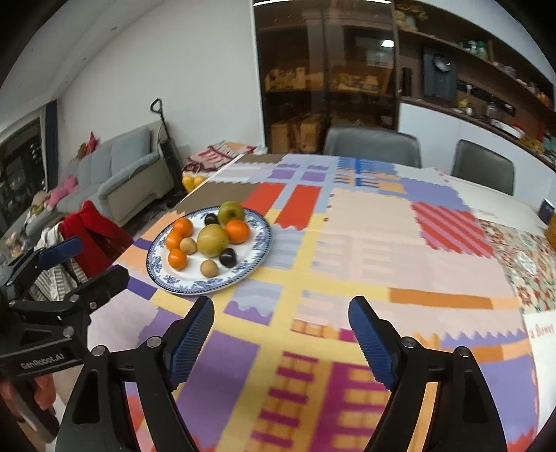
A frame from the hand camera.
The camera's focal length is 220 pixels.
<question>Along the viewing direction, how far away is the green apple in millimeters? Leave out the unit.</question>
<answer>352</answer>
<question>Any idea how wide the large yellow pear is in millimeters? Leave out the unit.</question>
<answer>49</answer>
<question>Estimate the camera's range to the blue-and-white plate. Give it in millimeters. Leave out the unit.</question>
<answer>305</answer>
